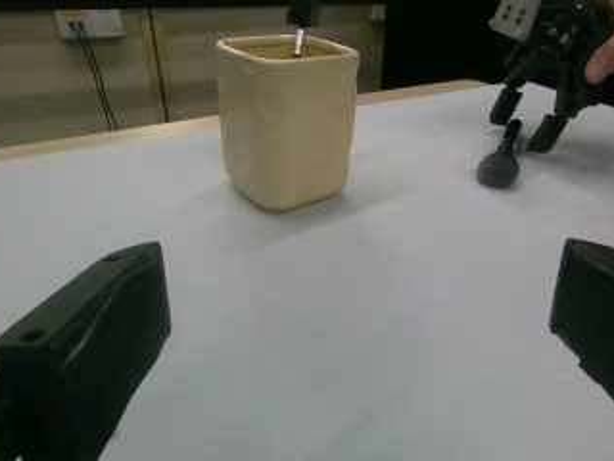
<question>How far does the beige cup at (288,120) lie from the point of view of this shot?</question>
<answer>About 267 mm.</answer>
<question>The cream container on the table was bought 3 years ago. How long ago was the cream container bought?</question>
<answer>3 years ago</answer>
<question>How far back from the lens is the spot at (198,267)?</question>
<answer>About 258 mm.</answer>
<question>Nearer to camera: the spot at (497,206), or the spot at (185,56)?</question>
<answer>The spot at (497,206).</answer>
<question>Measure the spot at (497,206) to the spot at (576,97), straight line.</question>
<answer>About 144 mm.</answer>
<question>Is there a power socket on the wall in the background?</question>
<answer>Yes, there is a white socket with cables plugged in on the wall at the upper left.</answer>
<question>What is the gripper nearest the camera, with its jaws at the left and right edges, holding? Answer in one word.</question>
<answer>Nothing</answer>
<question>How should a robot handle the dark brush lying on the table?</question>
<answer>Grip it gently by the handle so the soft bristles don't get crushed.</answer>
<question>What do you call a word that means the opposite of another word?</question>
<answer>An antonym</answer>
